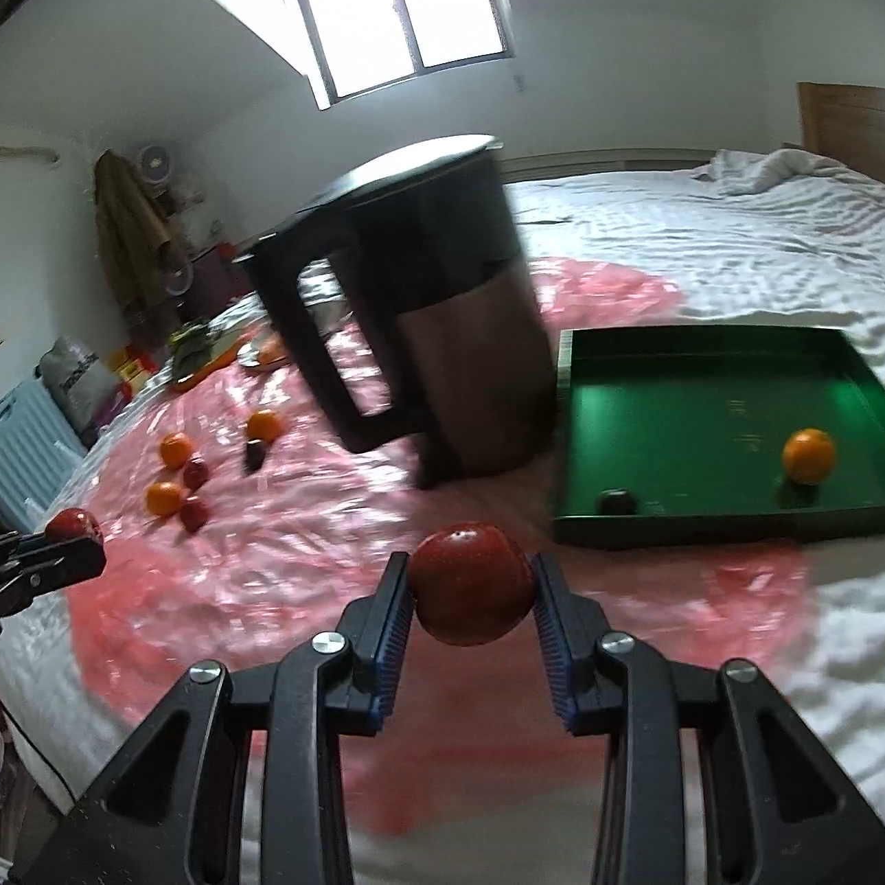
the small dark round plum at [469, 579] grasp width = 3.0 centimetres
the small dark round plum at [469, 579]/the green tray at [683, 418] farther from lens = The green tray
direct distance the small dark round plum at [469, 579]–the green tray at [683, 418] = 27.9 centimetres
